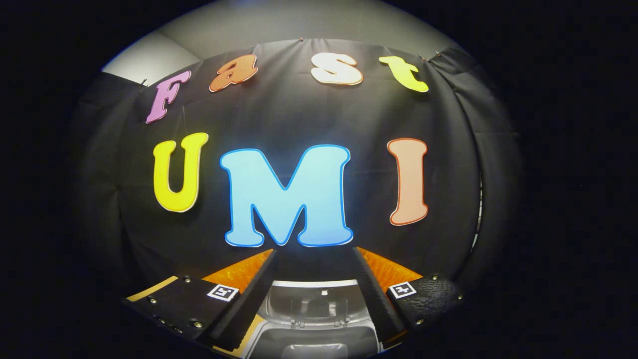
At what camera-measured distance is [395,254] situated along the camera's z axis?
404 millimetres

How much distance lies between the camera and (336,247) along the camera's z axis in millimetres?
383

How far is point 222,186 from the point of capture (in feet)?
1.23

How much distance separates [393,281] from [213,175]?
46.1cm

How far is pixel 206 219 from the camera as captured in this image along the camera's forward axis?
0.37 m

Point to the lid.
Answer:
(314, 301)

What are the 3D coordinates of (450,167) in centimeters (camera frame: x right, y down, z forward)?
(47.8, -6.3, 41.1)

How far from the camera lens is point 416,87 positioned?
0.42 meters

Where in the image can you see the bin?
[314,344]

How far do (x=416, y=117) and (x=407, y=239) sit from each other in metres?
0.45

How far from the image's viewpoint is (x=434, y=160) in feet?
1.36

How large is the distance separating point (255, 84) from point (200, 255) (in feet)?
2.18

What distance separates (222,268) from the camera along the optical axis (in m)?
0.37

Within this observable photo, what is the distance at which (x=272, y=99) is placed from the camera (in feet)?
1.30

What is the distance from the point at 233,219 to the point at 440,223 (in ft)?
2.15

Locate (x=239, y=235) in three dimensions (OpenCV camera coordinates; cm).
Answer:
(-20.3, 15.7, 36.4)
